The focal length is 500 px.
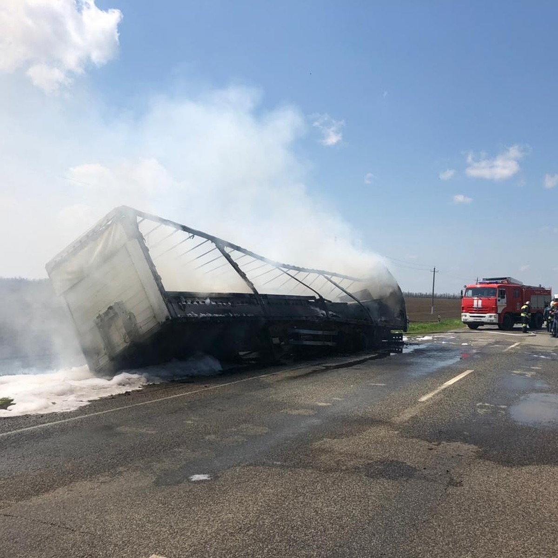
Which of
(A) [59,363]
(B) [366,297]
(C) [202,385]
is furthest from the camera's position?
(B) [366,297]

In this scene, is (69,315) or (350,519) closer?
(350,519)

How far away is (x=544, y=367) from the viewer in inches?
450

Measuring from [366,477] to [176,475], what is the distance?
5.13 feet

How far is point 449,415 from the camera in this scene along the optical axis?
21.1ft

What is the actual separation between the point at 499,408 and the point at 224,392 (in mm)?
4014

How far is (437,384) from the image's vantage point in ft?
28.6

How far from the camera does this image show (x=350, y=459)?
4547mm

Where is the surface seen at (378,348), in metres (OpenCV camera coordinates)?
(2.95, 2.05, 14.77)

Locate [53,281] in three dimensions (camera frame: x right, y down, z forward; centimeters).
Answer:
(-455, 4, 1002)

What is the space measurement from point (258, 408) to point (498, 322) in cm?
2329

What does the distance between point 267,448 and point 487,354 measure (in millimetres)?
10831

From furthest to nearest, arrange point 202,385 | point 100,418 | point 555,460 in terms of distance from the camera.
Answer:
point 202,385 > point 100,418 > point 555,460

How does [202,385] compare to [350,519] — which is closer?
[350,519]

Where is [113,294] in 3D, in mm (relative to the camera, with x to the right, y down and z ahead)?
(-3114, 293, 9336)

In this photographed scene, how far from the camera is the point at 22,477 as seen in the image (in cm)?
408

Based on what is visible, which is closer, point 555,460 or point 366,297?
point 555,460

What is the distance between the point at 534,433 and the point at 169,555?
14.9 feet

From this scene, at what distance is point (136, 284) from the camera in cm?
909

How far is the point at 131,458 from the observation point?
4.55 m

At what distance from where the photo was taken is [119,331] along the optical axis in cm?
909

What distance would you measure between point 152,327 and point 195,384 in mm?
1249

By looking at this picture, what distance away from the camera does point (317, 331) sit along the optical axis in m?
12.1
